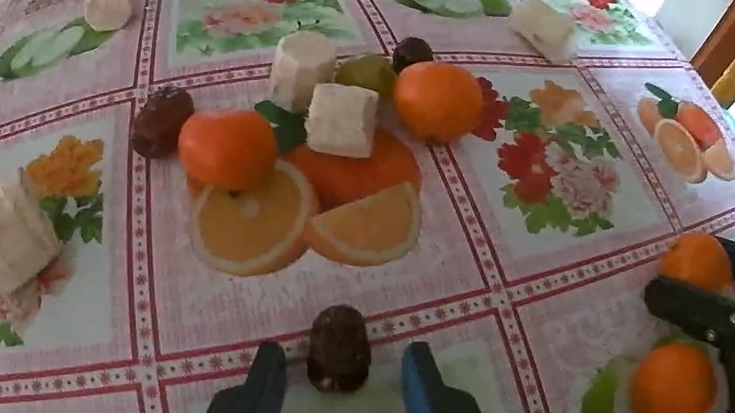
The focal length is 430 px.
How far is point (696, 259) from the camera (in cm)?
13.2
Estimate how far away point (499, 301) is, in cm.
14.5
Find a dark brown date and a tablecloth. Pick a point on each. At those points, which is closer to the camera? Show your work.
Dark brown date: pixel (338, 350), depth ≈ 12.2 cm
Tablecloth: pixel (487, 253), depth ≈ 15.3 cm
Comparison: 12.2 < 15.3
Answer: dark brown date
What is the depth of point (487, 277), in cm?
14.9
